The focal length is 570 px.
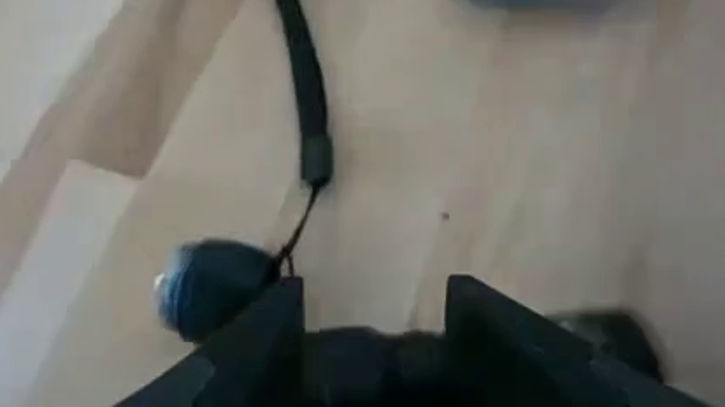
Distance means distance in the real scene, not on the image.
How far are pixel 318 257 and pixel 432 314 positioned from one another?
0.117 feet

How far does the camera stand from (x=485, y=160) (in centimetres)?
17.5

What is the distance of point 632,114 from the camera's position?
180 millimetres

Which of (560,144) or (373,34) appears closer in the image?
(560,144)

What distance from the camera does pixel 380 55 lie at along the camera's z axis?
0.638ft

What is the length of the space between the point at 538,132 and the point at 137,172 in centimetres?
12.7

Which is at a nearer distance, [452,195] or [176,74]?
[452,195]

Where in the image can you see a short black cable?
[292,55]

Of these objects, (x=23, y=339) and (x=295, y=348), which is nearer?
(x=295, y=348)

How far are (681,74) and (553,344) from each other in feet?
0.474

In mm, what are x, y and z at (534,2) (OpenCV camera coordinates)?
(58, -69, 198)

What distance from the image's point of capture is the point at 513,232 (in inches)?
6.48

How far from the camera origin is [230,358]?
7.1cm

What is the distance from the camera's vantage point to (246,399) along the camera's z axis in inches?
2.42

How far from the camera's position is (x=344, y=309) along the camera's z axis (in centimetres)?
15.7

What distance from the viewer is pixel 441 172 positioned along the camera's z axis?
6.84 inches

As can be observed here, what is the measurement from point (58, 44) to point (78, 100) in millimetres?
30

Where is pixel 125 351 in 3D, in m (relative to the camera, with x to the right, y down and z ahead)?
(-0.066, 0.041, 0.153)
